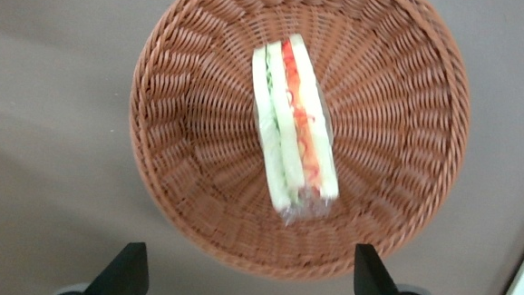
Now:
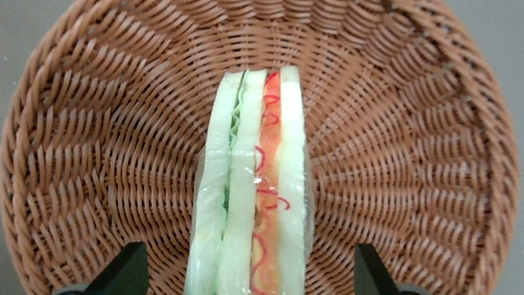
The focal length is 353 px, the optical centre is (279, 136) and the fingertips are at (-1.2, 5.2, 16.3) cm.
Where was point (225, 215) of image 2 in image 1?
[278, 133]
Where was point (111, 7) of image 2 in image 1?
[174, 27]
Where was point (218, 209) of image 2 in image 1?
[274, 130]
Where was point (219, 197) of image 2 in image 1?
[272, 124]
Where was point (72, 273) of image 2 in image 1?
[190, 203]
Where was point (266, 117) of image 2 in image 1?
[287, 71]
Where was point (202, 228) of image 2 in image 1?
[267, 141]
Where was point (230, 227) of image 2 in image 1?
[283, 138]
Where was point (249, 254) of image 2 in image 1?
[297, 149]
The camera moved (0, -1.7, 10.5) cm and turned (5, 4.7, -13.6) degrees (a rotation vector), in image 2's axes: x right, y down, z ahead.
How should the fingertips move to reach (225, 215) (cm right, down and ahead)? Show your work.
Same point in image 1: (278, 133)
Lens distortion: small
With the camera's turn undone = (278, 133) rotated by (-5, -4.7, 13.6) degrees = (246, 160)
Disparity in y = 160 - 215 = -55 px
Pixels from centre = 160 - 136 = 24 px
Depth = (focal length · move down - pixels from centre · move ahead) / disparity = (353 · (-1.7) - 24 · 10.5) / (-55) = (-600.1 - 252) / (-55) = -852.1 / (-55) = 15.5 cm
Right of the camera = (x - centre x) · depth / focal length = (225 - 279) · 15.5 / 353 = -2.4 cm
Down from the camera = (y - centre y) · depth / focal length = (215 - 136) · 15.5 / 353 = 3.5 cm
Offset = (right, down, depth) - fingertips = (-2.4, 3.5, 15.5) - (-1.2, 5.2, 16.3) = (-1.2, -1.7, -0.8) cm
Between the fingers? no
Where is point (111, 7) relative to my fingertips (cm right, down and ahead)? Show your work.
Same point in image 1: (174, 27)
Lens distortion: small
With the camera's turn undone = (174, 27) rotated by (-5, -4.7, 13.6) degrees = (170, 33)
Disparity in x = 170 - 111 = 59 px
Pixels from centre = 170 - 279 = -109 px
Depth = (focal length · move right - pixels from centre · move ahead) / disparity = (353 · 0 - (-109) · 10.5) / 59 = (0 - (-1144.5)) / 59 = 1144.5 / 59 = 19.4 cm
Right of the camera = (x - centre x) · depth / focal length = (111 - 279) · 19.4 / 353 = -9.2 cm
Down from the camera = (y - centre y) · depth / focal length = (7 - 136) · 19.4 / 353 = -7.1 cm
Offset = (right, down, depth) - fingertips = (-9.2, -7.1, 19.4) - (-1.2, 5.2, 16.3) = (-8.0, -12.3, 3.1) cm
Between the fingers? no
